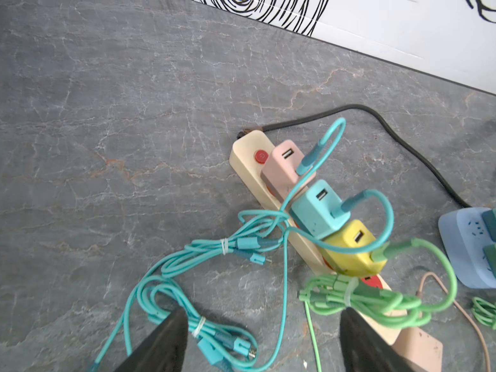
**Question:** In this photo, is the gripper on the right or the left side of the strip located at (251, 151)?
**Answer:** right

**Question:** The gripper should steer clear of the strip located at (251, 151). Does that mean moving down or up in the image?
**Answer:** down

